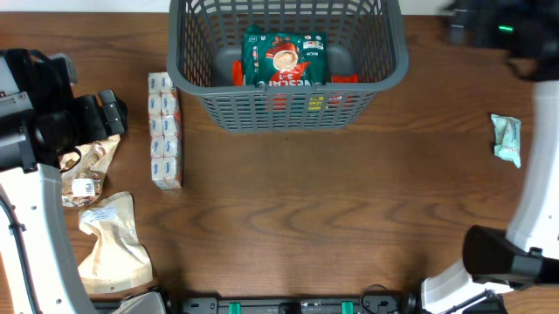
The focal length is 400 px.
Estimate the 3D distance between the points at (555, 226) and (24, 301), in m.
0.524
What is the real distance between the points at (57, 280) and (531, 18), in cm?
59.0
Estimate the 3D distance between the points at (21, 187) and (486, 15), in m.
0.595
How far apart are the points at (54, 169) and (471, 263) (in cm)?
49.9
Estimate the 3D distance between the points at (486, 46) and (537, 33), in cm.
15.0
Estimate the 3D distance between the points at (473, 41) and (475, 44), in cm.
0.6
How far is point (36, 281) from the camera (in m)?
0.373
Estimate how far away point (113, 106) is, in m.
0.586
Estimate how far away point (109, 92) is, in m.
0.587
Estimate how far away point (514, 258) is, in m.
0.409
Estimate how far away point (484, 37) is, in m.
0.553
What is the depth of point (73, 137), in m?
0.533
